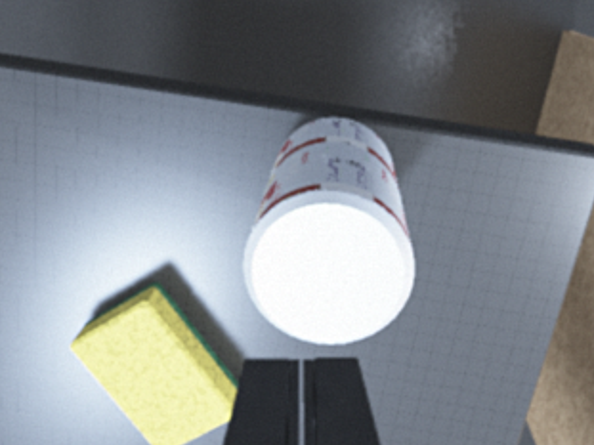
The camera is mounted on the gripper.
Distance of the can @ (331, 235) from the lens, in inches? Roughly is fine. approx. 9 inches
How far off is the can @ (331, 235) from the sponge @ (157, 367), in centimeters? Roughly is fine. approx. 19 centimeters
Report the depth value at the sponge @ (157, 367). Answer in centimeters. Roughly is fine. approx. 38 centimeters
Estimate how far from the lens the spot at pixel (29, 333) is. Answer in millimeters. approx. 414 millimeters
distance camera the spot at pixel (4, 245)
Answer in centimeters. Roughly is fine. approx. 39 centimeters
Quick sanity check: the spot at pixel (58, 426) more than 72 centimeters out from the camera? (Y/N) N
